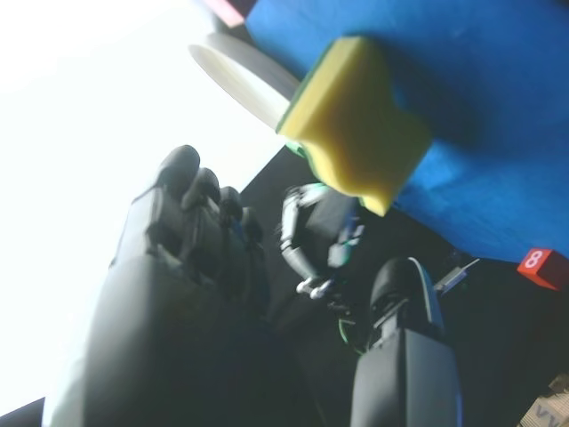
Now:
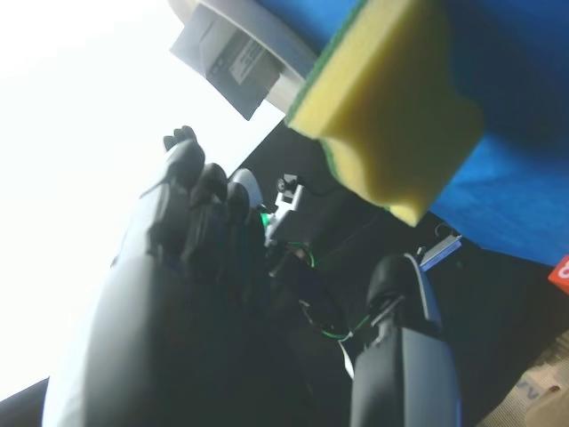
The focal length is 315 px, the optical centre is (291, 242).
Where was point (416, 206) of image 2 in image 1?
[383, 197]
